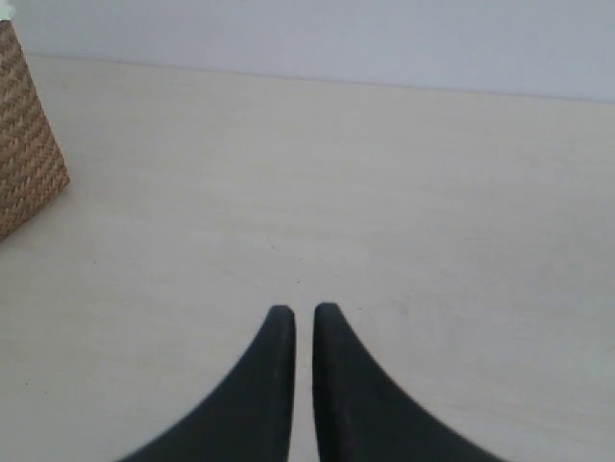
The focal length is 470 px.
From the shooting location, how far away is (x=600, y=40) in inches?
22.23

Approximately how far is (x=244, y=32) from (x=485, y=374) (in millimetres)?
533

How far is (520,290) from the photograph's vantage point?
0.358 m

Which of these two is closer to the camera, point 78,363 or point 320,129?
point 78,363

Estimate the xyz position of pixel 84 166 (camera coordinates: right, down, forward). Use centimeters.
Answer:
(-22.7, -4.5, 48.9)

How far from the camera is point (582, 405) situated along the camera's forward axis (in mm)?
285

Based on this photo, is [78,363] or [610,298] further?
[610,298]

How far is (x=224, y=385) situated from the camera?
8.0 centimetres

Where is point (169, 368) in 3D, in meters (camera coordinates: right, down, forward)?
(-0.087, 0.100, 0.303)

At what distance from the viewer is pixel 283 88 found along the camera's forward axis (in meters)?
0.652

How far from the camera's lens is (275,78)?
0.680 meters

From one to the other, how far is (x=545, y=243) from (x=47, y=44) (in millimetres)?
741

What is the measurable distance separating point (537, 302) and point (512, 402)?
9.0cm

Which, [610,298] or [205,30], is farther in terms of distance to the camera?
[205,30]

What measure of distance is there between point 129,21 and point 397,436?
73.5cm

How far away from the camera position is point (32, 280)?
0.363m

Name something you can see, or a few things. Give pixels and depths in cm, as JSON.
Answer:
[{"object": "wastebasket", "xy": [24, 164], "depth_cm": 38.9}]

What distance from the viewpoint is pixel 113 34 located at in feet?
2.293
